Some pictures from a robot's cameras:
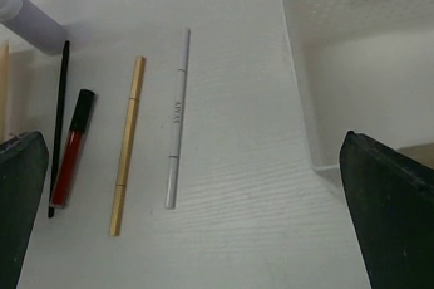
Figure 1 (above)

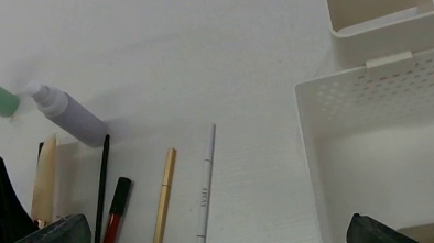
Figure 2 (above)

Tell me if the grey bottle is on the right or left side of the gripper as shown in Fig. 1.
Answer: Left.
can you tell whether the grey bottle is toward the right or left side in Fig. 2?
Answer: Left.
